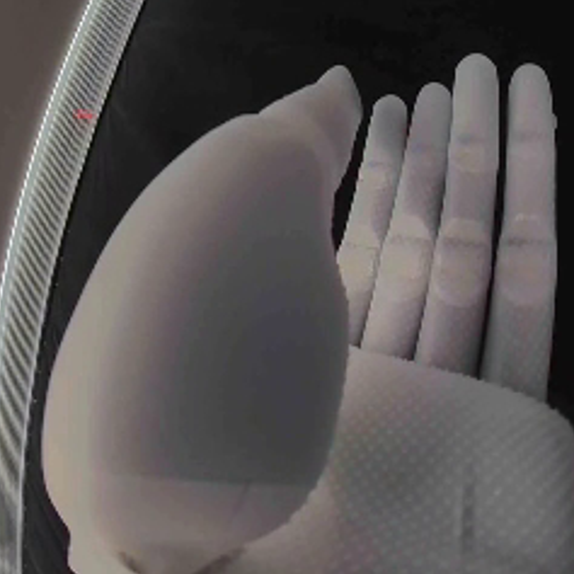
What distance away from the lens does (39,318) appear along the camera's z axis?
3.932ft

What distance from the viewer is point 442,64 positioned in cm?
58.5

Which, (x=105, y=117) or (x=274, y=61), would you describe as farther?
(x=105, y=117)

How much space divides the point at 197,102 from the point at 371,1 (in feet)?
1.870

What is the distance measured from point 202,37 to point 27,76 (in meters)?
0.697

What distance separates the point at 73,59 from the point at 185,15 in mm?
487

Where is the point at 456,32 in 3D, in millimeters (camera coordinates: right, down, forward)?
(382, -427, 568)

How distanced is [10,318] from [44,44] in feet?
2.899

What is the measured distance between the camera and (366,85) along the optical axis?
66.7cm

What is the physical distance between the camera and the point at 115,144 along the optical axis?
1087 millimetres

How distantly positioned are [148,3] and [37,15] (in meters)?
0.494

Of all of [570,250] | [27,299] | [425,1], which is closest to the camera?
[570,250]

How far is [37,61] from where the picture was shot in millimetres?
893

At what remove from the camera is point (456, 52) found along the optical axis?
567 millimetres

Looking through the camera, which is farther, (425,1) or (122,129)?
(122,129)

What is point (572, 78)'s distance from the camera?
1.452 feet

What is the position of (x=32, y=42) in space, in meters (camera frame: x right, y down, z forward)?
(-0.964, -0.657, 0.849)

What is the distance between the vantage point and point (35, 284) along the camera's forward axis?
1146 millimetres

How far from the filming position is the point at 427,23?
602 mm

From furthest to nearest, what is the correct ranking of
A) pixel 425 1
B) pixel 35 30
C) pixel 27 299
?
1. pixel 27 299
2. pixel 35 30
3. pixel 425 1

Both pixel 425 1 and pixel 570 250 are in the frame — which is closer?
pixel 570 250

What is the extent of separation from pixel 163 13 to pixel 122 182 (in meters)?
0.592

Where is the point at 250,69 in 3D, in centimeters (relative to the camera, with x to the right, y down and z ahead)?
(-10.6, -49.0, 83.6)
